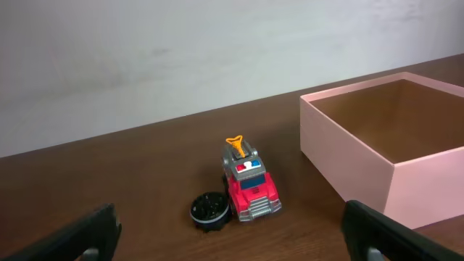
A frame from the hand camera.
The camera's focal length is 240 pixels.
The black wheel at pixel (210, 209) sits 22 cm from the gripper's fingertips.
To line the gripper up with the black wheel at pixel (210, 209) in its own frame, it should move 3 cm left and 15 cm down.
